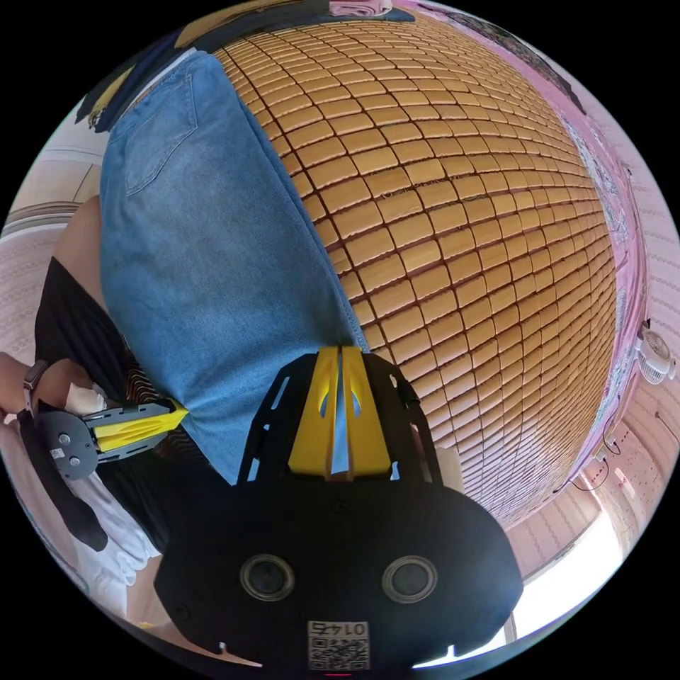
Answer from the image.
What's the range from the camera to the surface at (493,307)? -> 19.2 cm
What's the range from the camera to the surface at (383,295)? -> 18.7 cm
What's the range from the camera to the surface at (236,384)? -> 19.3 cm
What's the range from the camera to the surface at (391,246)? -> 17.3 cm
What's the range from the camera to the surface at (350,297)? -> 18.6 cm
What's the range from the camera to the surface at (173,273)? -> 15.1 cm
